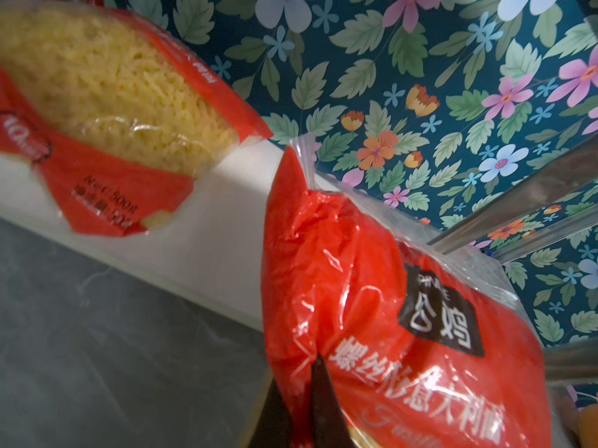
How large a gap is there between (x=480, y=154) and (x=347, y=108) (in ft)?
0.962

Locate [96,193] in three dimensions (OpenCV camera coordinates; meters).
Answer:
(-0.101, -0.014, 0.126)

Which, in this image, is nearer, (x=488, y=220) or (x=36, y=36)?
(x=36, y=36)

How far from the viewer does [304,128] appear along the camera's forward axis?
0.429m

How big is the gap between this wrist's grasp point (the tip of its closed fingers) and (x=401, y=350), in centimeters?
4.0

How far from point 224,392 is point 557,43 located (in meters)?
0.580

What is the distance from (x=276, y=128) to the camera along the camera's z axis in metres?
0.425

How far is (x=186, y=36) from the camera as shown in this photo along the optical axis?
325mm

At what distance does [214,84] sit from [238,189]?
0.087 metres

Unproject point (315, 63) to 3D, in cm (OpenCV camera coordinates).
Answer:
(2.3, -21.2, 35.6)

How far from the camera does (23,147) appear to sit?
4.56 inches

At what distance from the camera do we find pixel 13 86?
0.119m

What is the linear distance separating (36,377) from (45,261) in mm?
77

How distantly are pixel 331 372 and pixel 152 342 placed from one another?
0.576 ft

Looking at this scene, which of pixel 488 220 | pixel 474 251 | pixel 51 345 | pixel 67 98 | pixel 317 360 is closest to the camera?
pixel 317 360

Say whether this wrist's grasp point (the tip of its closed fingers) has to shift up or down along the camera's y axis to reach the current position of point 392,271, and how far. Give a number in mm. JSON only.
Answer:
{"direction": "up", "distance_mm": 32}

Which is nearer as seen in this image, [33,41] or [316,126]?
[33,41]

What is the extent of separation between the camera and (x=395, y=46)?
34.6 centimetres

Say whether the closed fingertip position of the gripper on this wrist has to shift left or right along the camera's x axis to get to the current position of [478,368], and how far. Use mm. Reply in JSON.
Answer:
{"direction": "right", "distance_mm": 79}

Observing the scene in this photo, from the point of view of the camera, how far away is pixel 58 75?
0.153 m

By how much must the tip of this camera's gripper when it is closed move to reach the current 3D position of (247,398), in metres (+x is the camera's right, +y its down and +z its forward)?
(-0.045, 0.090, 0.122)

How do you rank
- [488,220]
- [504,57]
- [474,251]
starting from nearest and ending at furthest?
[488,220] < [504,57] < [474,251]

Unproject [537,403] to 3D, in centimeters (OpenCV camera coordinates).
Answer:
(11.6, 8.1, 11.7)

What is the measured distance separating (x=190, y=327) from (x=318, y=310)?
17.8 centimetres

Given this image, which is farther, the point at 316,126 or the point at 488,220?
the point at 316,126

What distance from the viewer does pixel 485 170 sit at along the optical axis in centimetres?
51.8

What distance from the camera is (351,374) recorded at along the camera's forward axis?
9.0 cm
